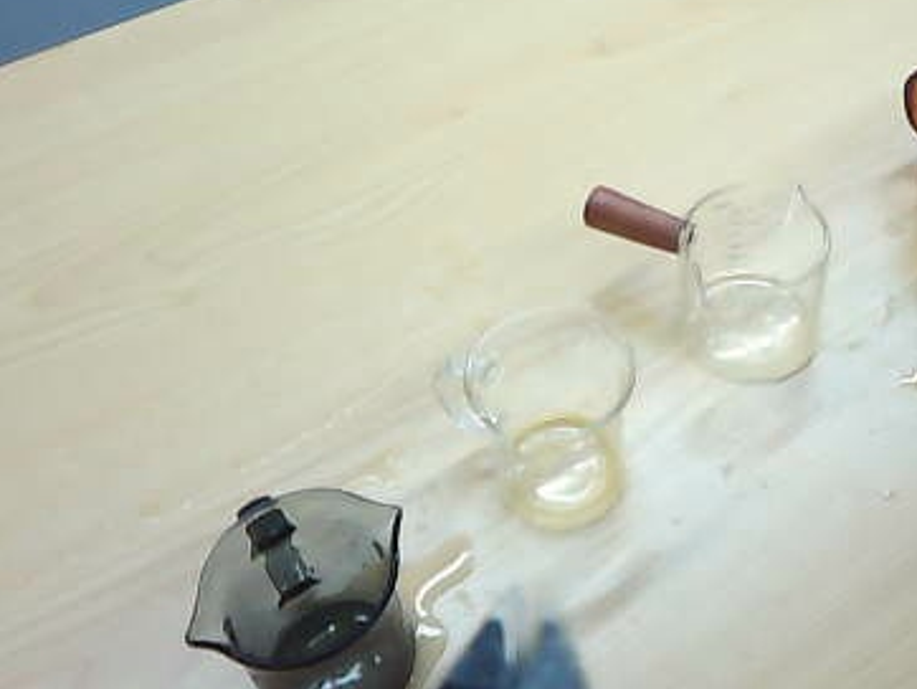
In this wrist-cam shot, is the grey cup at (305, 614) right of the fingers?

No

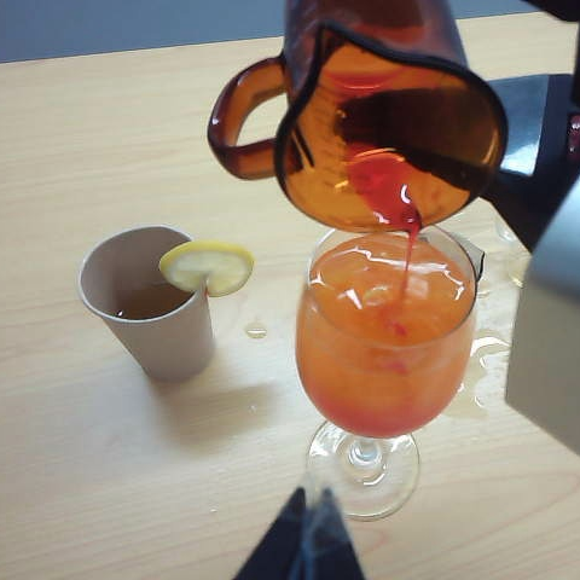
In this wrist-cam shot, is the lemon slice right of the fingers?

No

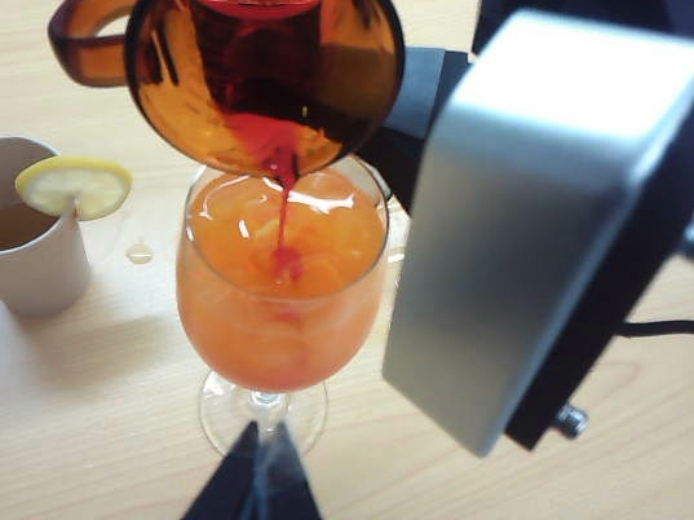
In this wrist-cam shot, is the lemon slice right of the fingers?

No

